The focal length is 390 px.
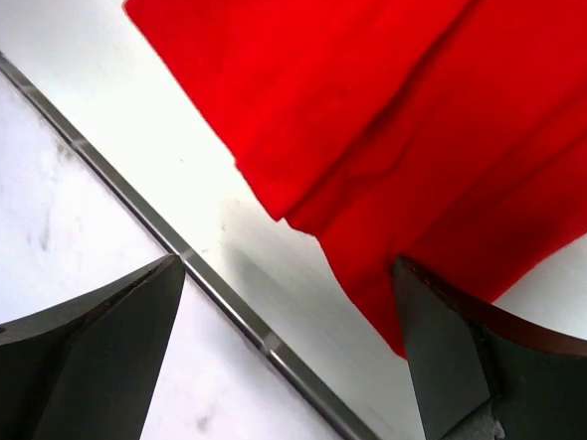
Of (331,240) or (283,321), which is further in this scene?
(283,321)

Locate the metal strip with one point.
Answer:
[188, 260]

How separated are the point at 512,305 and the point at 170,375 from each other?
0.633 feet

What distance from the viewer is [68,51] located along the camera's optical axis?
211 mm

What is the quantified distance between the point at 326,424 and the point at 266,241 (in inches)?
3.62

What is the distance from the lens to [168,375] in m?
0.236

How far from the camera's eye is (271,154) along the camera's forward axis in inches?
6.19

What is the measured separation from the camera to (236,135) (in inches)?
6.50

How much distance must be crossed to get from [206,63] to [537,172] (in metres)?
0.130

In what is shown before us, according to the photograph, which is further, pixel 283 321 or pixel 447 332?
pixel 283 321

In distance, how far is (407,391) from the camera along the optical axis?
0.528 feet

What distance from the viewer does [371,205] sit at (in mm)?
145

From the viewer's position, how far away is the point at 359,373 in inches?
6.72

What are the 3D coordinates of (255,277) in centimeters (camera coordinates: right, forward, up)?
(-1.8, 18.6, -2.8)

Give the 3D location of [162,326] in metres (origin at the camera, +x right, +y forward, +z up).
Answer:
(-0.043, 0.130, -0.035)

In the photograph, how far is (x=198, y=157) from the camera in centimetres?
18.4

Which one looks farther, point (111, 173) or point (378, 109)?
point (111, 173)

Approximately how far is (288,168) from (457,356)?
0.094 meters
